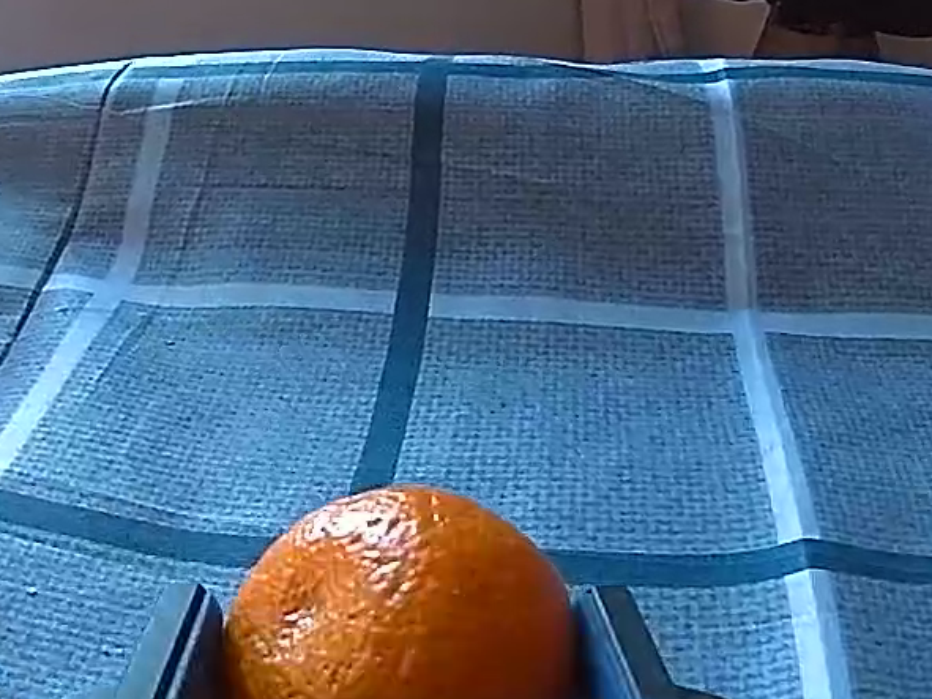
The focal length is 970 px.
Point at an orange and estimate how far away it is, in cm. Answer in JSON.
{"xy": [398, 641], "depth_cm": 10.2}
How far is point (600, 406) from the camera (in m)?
0.264
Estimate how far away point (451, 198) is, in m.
0.325
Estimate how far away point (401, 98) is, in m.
0.341
